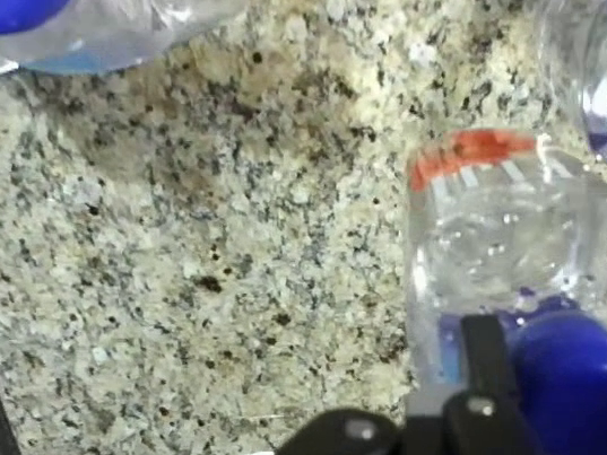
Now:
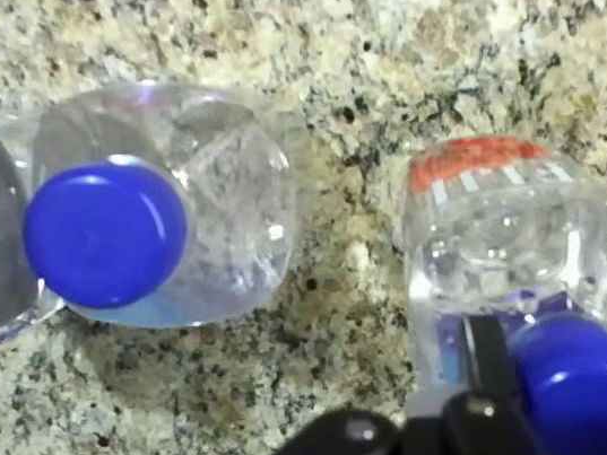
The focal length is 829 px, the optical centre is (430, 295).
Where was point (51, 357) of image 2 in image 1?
[37, 136]
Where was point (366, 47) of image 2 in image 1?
out of view
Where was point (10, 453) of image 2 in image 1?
[17, 223]
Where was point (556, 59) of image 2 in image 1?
out of view
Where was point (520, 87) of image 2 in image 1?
out of view
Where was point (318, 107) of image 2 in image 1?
out of view
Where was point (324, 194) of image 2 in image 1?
out of view
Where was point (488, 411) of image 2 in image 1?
on the gripper
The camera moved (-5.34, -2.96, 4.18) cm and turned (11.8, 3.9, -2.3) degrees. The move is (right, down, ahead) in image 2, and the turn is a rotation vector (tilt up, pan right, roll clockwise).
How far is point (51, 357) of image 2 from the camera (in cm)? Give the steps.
Same point in image 1: (37, 136)
Lens distortion: small
Corrected for the turn = (37, 136) rotated by (-11.8, -3.9, 2.3) degrees = (-22, 289)
Parallax in x = -22 - 51 = -73 px
Pixels from centre = -22 - 430 = -452 px
Depth = (focal length * move right - pixels from centre * move ahead) / parallax = (829 * (-5.34) - (-452) * 4.18) / (-73) = (-4426.86 - (-1889.36)) / (-73) = -2537.5 / (-73) = 34.8 cm
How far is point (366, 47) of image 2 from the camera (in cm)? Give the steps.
Same point in image 1: out of view, so can't triangulate
Depth ≈ 33.5 cm
